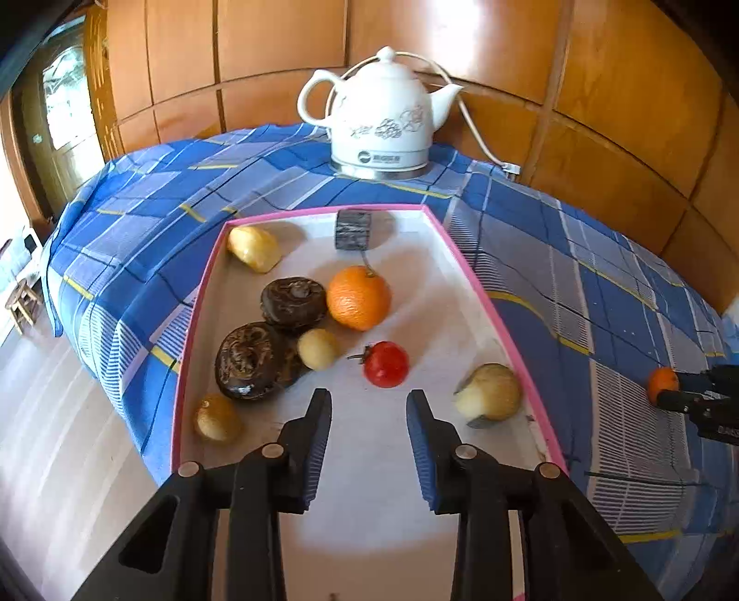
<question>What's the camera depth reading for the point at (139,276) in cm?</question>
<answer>22.0</answer>
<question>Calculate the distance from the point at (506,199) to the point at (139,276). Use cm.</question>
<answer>47.8</answer>
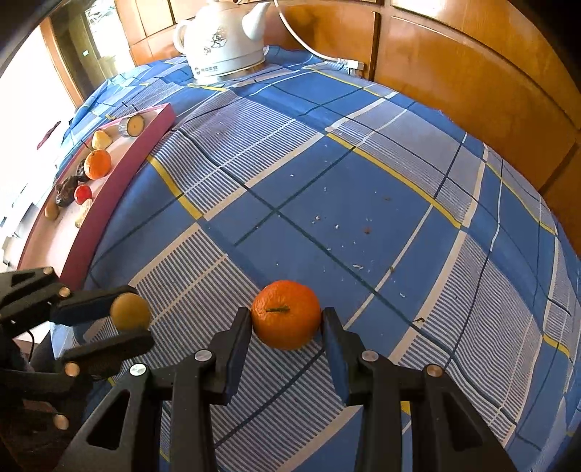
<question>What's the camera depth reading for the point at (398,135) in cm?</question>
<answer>21.3</answer>
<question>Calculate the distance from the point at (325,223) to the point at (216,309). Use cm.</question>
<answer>10.2</answer>
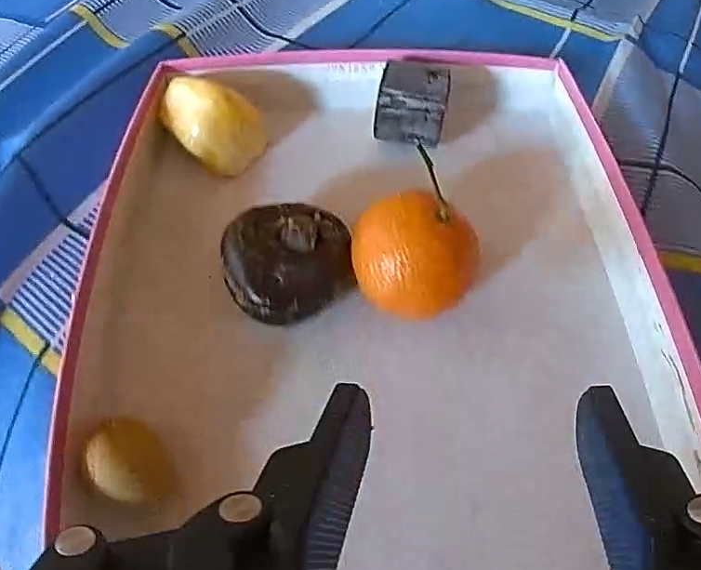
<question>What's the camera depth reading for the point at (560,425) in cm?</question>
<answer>17.2</answer>
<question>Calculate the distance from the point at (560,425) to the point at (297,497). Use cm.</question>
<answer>11.5</answer>
